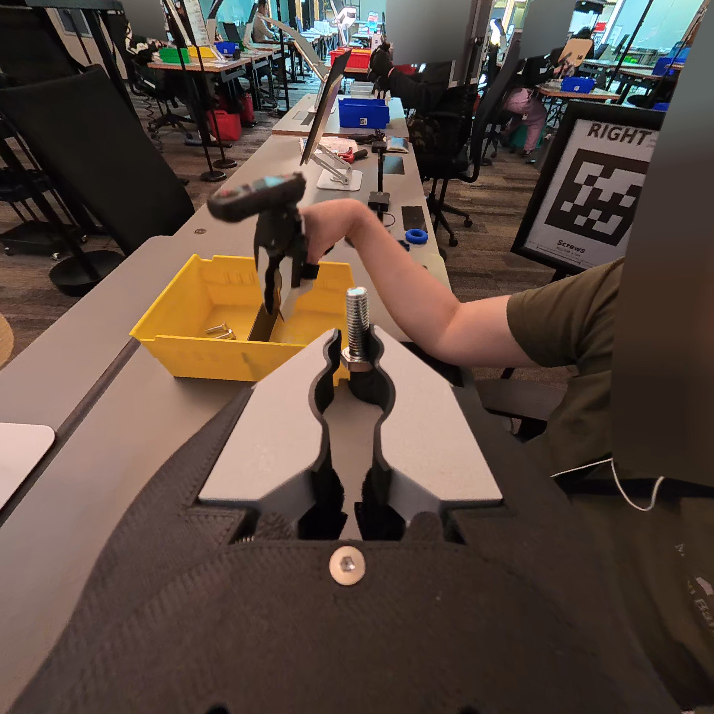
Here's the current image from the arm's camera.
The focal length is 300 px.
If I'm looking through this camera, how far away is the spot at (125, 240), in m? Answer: Looks like 0.828 metres.
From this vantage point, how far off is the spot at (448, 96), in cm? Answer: 157.3 centimetres or so.
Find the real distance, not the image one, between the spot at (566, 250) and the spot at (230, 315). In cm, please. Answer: About 76.2 centimetres.
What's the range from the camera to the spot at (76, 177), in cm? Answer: Close to 73.3 centimetres.
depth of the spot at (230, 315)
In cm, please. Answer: It's roughly 57.8 centimetres from the lens.
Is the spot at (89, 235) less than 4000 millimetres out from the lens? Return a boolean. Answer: True
